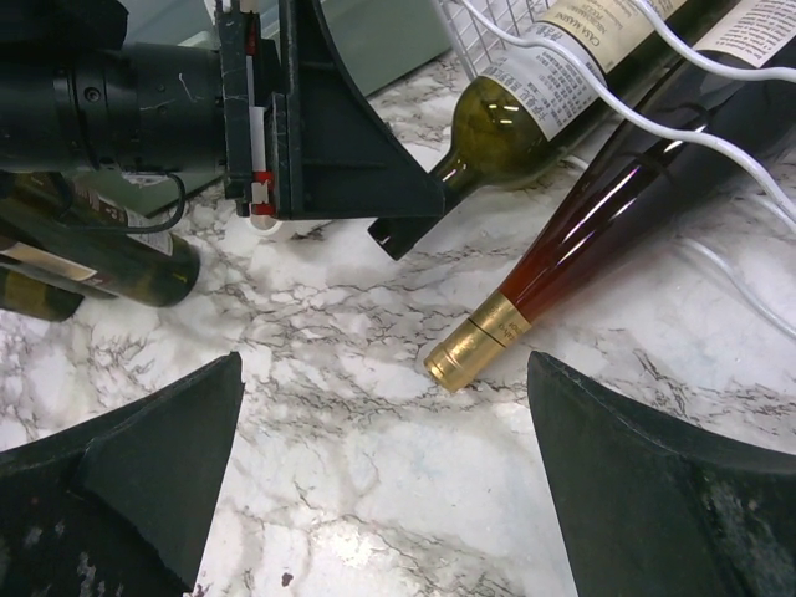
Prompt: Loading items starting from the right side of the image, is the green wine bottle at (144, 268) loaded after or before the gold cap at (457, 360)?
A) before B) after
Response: B

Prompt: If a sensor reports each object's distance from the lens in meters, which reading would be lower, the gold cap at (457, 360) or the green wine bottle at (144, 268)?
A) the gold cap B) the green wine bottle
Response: A

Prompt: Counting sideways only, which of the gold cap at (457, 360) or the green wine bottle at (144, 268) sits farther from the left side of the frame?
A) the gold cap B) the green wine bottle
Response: A

